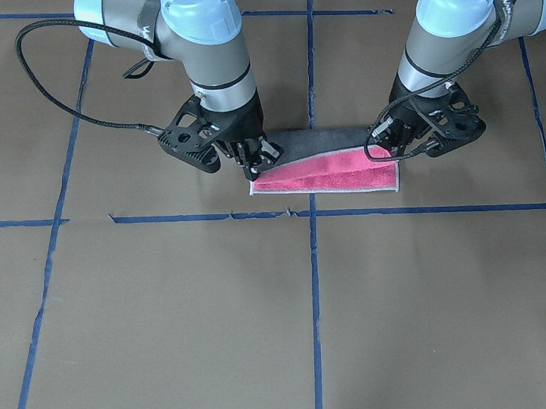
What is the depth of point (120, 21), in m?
0.57
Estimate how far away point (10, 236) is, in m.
0.80
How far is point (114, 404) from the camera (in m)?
0.71
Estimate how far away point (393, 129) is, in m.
0.74
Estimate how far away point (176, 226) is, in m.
0.82
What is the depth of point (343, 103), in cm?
91.6
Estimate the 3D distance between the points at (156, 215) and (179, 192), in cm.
5.0
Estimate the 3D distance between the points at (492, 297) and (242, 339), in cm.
37.6
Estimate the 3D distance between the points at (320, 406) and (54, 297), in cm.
41.9
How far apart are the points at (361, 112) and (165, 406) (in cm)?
53.8
